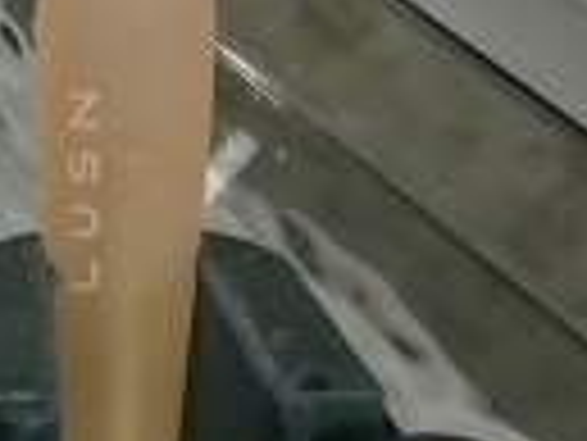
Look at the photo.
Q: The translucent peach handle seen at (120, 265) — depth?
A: 3.2 inches.
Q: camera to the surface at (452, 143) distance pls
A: It's about 8.5 inches away.
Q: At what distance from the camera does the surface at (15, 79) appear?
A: Depth: 9.1 inches.
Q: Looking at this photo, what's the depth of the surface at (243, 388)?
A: Around 3.1 inches.
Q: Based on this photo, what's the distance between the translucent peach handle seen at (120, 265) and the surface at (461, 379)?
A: Estimated: 5.0 inches.
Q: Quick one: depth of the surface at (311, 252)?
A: About 7.9 inches from the camera.
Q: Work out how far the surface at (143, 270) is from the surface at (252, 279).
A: ~0.4 inches
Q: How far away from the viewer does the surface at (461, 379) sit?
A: The surface at (461, 379) sits about 7.8 inches away.
